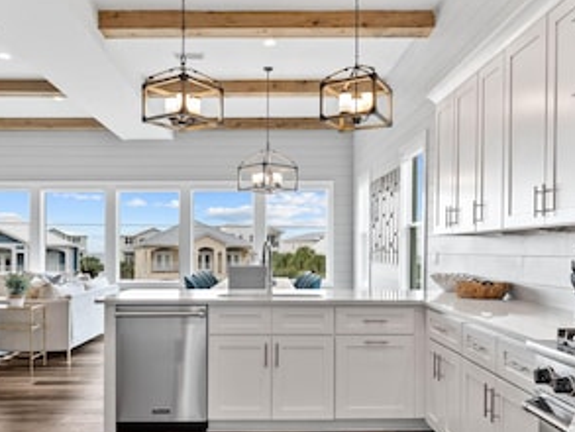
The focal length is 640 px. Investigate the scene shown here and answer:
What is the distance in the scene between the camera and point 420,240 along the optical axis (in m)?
5.93

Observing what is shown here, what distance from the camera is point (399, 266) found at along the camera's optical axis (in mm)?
6757

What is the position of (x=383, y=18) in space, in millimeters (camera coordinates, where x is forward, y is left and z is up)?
(5585, -811, 1665)

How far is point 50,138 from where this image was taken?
978cm

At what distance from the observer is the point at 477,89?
151 inches

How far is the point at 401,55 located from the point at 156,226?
16.0 ft

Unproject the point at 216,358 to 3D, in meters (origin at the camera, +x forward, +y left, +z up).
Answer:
(4.11, 0.46, -0.92)

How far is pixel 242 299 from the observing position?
4.15 meters

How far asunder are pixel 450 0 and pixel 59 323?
16.3 feet

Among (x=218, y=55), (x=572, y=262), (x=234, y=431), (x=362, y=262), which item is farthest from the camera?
(x=362, y=262)

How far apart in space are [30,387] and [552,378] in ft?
15.4

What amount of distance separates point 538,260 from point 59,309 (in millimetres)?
5095

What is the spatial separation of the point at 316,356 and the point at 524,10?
2.32 metres

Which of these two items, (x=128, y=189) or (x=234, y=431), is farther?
(x=128, y=189)

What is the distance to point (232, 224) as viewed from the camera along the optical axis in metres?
10.1

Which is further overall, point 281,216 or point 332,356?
point 281,216

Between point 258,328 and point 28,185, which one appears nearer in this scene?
point 258,328

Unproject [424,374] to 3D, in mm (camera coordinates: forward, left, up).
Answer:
(4078, -873, -1013)

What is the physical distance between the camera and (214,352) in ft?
13.5

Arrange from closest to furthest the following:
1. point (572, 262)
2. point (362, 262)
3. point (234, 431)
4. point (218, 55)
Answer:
1. point (572, 262)
2. point (234, 431)
3. point (218, 55)
4. point (362, 262)

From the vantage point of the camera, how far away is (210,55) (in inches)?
268

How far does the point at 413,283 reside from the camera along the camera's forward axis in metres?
6.37

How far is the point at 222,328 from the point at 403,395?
124 cm
